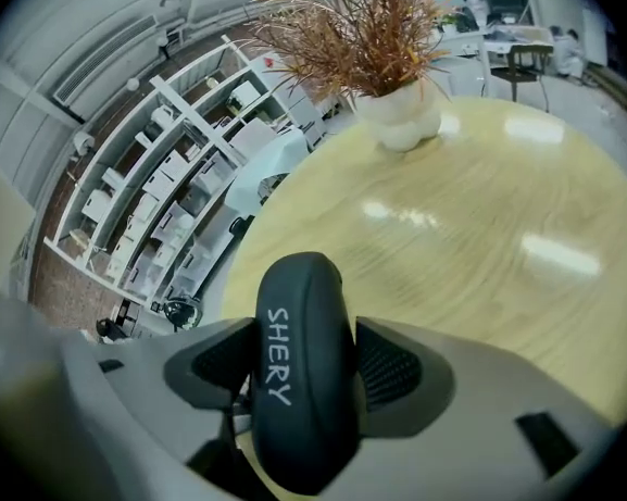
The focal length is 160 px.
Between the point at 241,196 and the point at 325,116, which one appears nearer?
the point at 241,196

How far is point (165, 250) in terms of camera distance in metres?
1.34

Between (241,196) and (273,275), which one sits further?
(241,196)

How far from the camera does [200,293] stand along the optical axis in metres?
1.83

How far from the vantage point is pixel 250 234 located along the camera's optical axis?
12.19 inches

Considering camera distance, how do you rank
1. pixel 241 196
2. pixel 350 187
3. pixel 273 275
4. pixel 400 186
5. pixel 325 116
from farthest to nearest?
pixel 325 116 → pixel 241 196 → pixel 350 187 → pixel 400 186 → pixel 273 275

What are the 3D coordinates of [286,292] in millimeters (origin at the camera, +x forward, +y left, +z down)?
(94, 16, 25)

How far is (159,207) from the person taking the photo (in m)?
1.21

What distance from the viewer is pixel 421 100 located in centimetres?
12.1

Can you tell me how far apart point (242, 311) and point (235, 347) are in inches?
6.20

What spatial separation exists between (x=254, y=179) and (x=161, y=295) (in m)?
1.84

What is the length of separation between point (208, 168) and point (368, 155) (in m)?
1.78

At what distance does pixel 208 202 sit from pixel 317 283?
6.324ft

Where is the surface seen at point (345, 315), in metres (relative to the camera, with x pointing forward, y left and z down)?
(0.096, -0.019, 0.039)

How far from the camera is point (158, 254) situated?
4.257 feet

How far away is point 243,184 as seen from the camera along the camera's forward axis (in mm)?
808

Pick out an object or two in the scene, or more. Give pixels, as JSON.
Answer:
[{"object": "black glasses case", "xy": [298, 364]}, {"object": "round wooden table", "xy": [479, 234]}]

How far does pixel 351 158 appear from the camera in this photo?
24.5 centimetres
